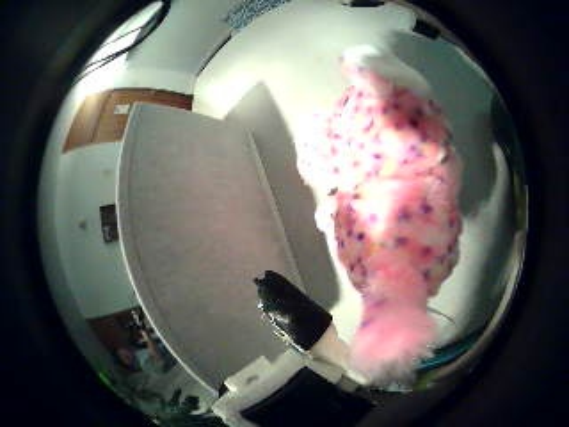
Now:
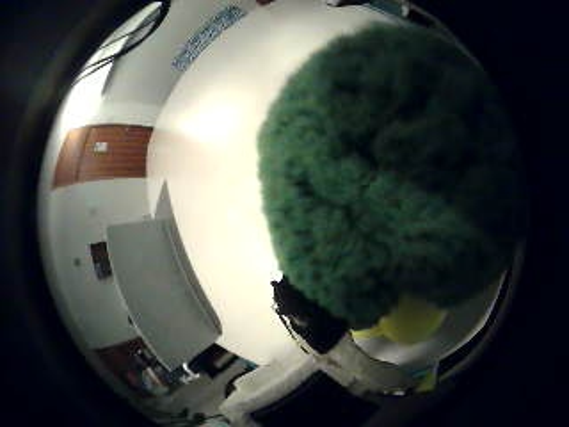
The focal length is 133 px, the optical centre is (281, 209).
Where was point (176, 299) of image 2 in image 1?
[269, 269]
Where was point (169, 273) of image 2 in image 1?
[259, 214]
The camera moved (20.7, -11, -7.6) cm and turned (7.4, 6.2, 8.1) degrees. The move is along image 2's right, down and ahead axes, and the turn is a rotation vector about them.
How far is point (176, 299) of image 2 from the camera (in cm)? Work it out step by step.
In image 1: (269, 269)
Lens distortion: too large to triangulate
Estimated depth ~ 19.9 cm
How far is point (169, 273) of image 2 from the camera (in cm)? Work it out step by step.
In image 1: (259, 214)
Lens distortion: too large to triangulate
Estimated depth ~ 21.8 cm
